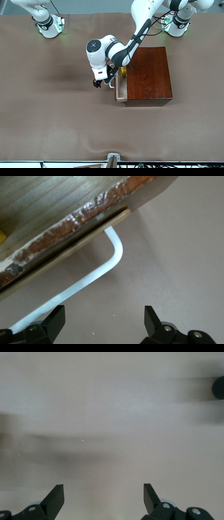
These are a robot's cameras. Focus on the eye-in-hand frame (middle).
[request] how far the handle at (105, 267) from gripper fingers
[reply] 6.8 centimetres
